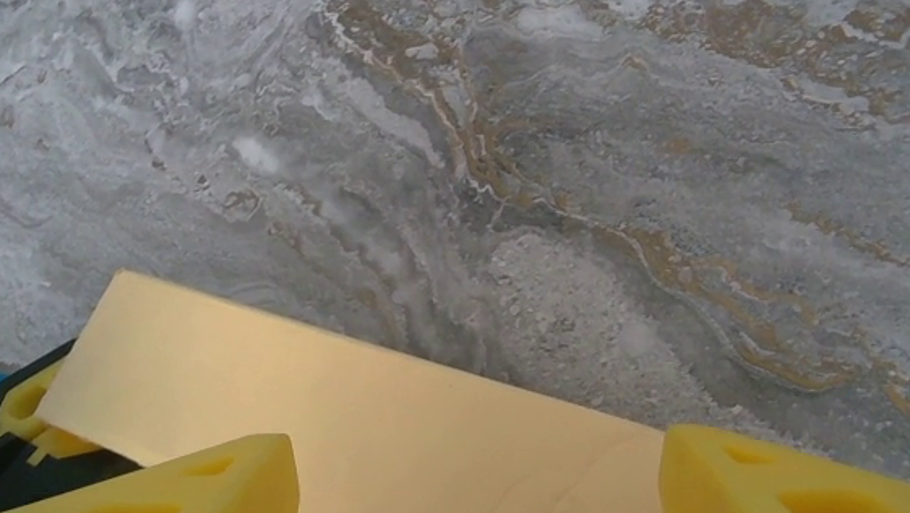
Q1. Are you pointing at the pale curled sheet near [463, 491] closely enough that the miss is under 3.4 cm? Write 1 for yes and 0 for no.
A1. 1

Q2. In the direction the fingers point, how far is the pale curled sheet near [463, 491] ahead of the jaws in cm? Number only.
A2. 1.2

